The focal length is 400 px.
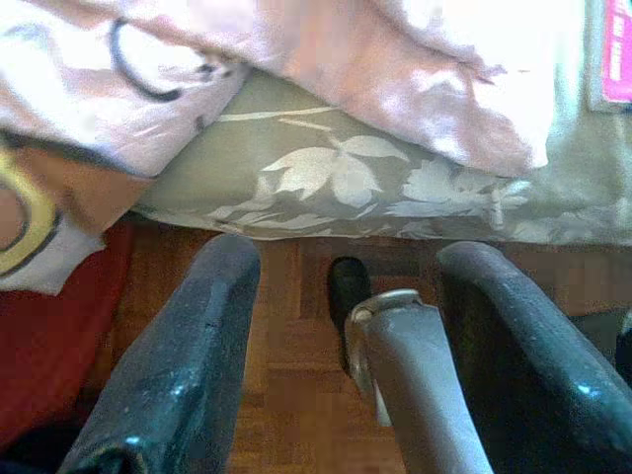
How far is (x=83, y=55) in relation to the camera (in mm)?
195

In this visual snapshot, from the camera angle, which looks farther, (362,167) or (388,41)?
(362,167)

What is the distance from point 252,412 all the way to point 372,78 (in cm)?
62.9

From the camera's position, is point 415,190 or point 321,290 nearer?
point 415,190

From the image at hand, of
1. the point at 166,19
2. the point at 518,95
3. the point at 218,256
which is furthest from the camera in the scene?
the point at 518,95

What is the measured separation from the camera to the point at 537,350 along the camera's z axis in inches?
2.40

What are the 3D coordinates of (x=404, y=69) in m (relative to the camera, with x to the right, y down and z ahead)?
(0.050, -0.095, 0.223)

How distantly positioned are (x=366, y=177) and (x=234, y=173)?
0.093 m

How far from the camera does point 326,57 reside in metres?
0.225

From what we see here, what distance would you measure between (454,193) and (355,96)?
0.116 metres

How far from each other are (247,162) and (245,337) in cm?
20.0

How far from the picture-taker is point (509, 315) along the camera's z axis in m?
0.068

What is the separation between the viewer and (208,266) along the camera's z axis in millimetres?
80

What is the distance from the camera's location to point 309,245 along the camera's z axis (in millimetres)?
689

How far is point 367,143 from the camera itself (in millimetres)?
262

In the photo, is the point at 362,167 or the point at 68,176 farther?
the point at 362,167

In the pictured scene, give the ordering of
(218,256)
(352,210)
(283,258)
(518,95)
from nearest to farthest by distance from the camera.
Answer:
(218,256) → (518,95) → (352,210) → (283,258)

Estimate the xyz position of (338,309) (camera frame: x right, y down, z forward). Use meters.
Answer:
(0.035, 0.115, 0.630)

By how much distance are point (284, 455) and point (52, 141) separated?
0.662 m

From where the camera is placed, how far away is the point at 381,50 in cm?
21.8

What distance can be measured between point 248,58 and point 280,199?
0.106m

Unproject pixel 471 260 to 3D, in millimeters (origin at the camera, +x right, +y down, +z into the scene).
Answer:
(35, 5, 88)

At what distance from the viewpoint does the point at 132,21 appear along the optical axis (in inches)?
7.83
